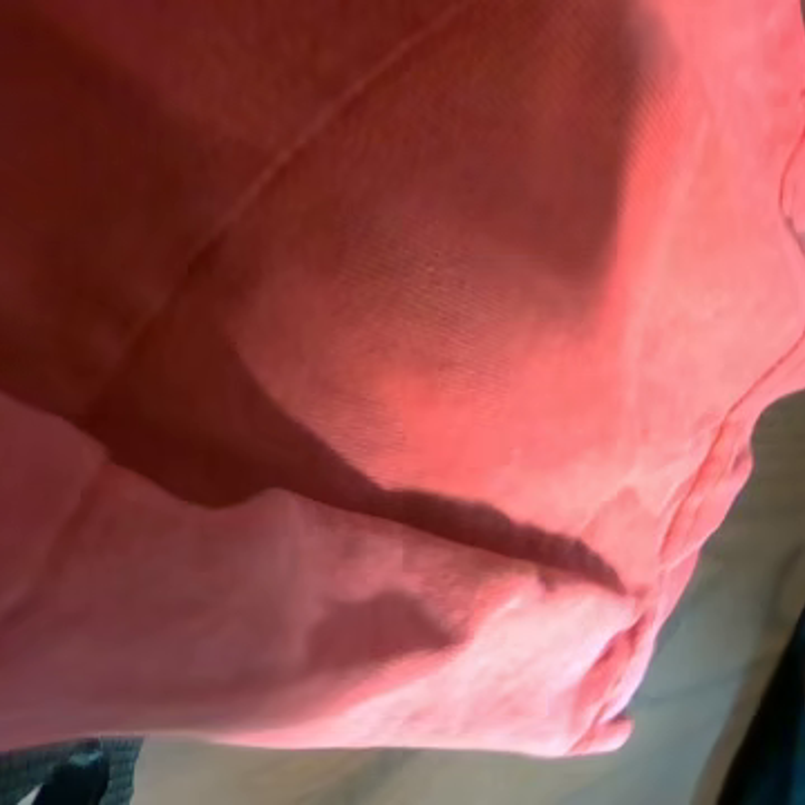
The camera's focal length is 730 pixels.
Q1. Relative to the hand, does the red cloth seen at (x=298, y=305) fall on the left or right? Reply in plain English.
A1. With respect to the fingers, the red cloth seen at (x=298, y=305) is located on the left.

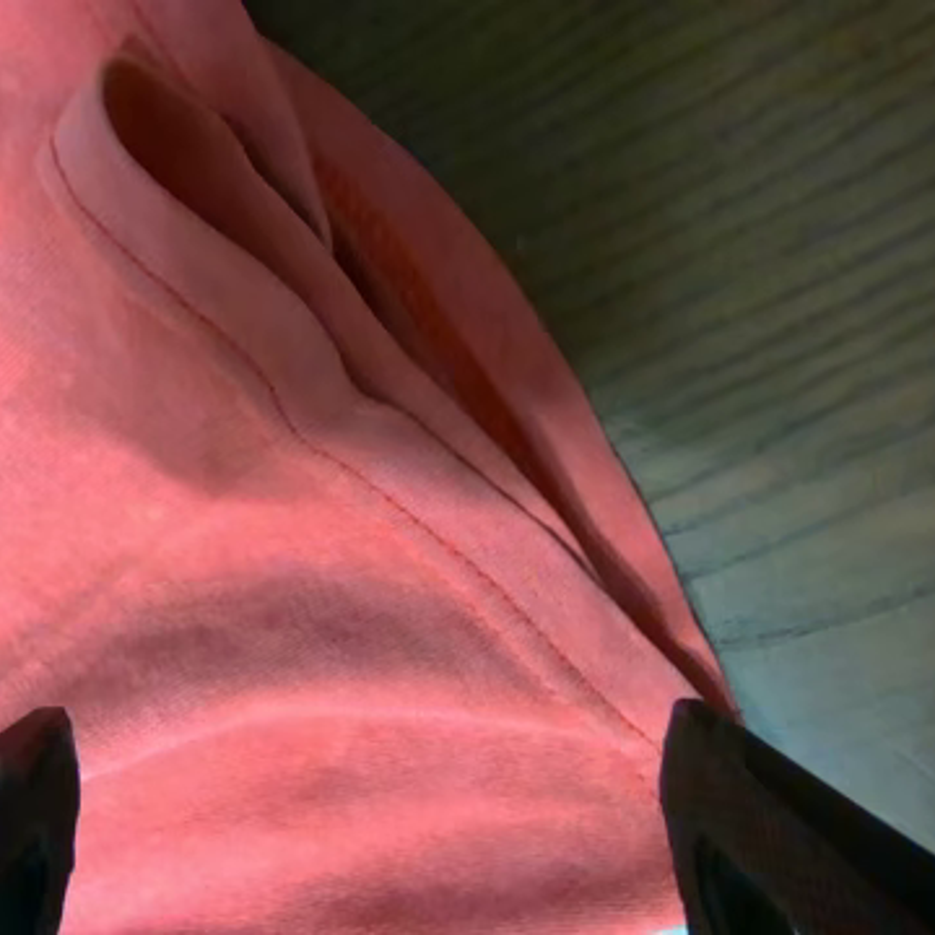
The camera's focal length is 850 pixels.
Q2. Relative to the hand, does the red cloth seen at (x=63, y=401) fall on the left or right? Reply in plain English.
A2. With respect to the fingers, the red cloth seen at (x=63, y=401) is located on the left.

